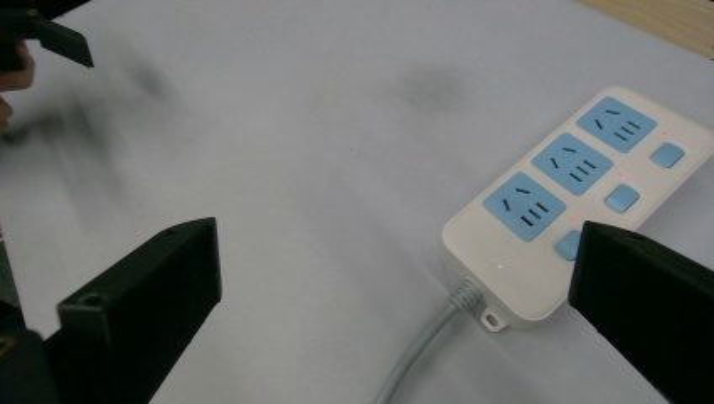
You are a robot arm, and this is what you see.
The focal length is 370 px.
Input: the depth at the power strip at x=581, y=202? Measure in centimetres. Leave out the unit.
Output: 20.4
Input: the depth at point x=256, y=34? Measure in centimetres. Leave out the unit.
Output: 37.0
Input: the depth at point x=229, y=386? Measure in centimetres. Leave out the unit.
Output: 21.5
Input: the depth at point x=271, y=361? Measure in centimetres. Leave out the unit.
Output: 21.8
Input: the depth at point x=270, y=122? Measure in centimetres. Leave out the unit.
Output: 30.9
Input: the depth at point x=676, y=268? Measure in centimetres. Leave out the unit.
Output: 6.7
